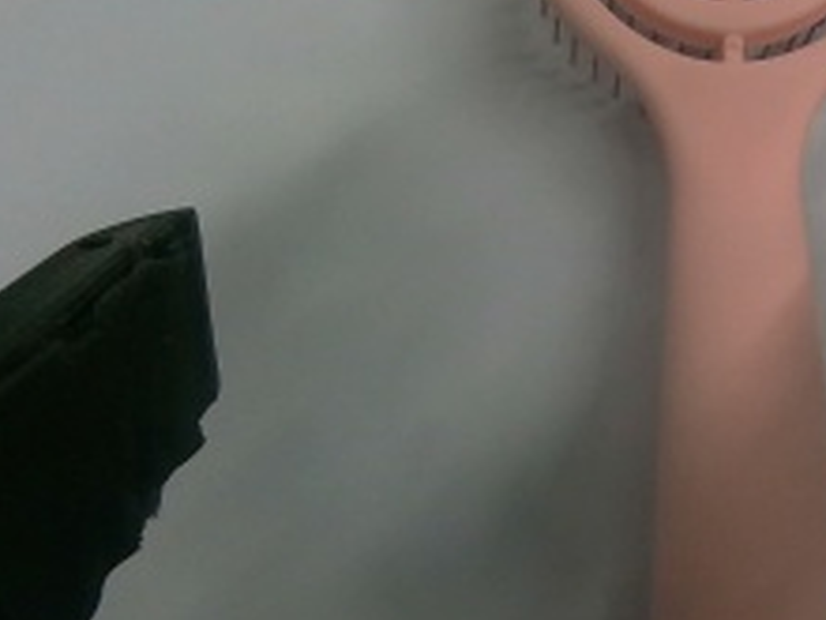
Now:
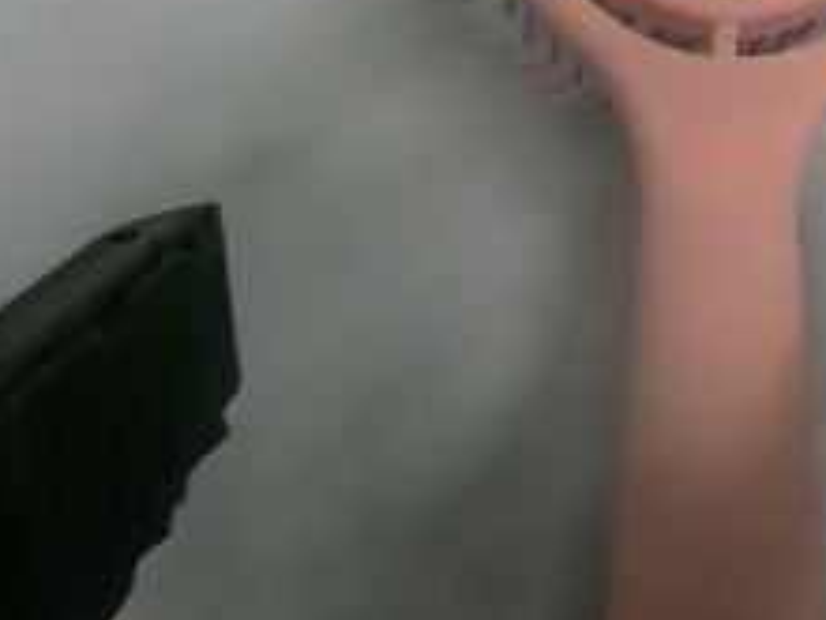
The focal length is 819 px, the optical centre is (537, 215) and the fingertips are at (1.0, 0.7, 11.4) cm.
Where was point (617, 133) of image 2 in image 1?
[652, 139]
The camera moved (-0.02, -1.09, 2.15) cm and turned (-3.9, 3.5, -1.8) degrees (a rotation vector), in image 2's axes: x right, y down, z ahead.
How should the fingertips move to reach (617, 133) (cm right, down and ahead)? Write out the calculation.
Match in image 1: (652, 139)
Lens distortion: small
Without the rotation = (652, 139) rotated by (3.9, -3.5, 1.8) degrees = (605, 86)
Disparity in y = 86 - 133 = -47 px
Pixels from centre = 86 - 215 = -129 px
Depth = (focal length · move down - pixels from centre · move ahead) / disparity = (819 · (-1.09) - (-129) · 2.15) / (-47) = (-892.71 - (-277.35)) / (-47) = -615.36 / (-47) = 13.1 cm
Right of the camera = (x - centre x) · depth / focal length = (617 - 537) · 13.1 / 819 = 1.3 cm
Down from the camera = (y - centre y) · depth / focal length = (133 - 215) · 13.1 / 819 = -1.3 cm
From the fingertips = (right, down, depth) - fingertips = (1.3, -1.3, 13.1) - (1.0, 0.7, 11.4) = (0.3, -2.0, 1.7) cm
Would the fingertips close on that exact spot? no
